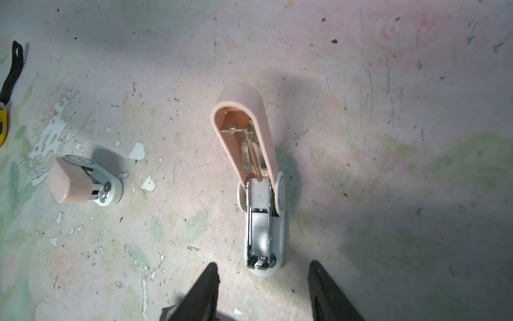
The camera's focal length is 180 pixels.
**In the gripper frame, how far must I translate up or down so I'm aligned with the pink stapler near (258,194)? Answer in centimeters. Tell me briefly.**
Approximately 1.9 centimeters up.

**If I'm looking through this camera, how far away is the pink stapler near (258,194)? Answer in centimeters. Answer in a sentence.**
It's about 11.9 centimeters away.

